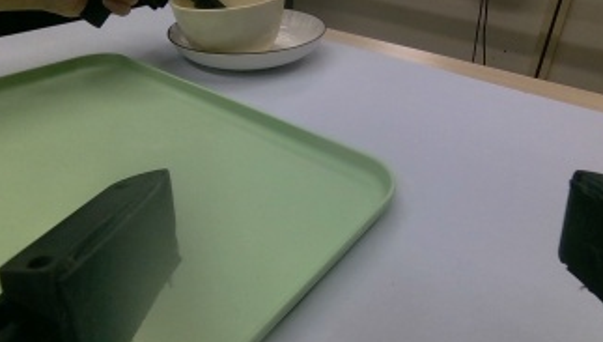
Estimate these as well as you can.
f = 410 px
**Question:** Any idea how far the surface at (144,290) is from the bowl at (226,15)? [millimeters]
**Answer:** 372 mm

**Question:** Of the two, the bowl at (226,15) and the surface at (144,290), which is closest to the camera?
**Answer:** the surface at (144,290)

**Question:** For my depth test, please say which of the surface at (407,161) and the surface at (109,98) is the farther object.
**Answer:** the surface at (109,98)

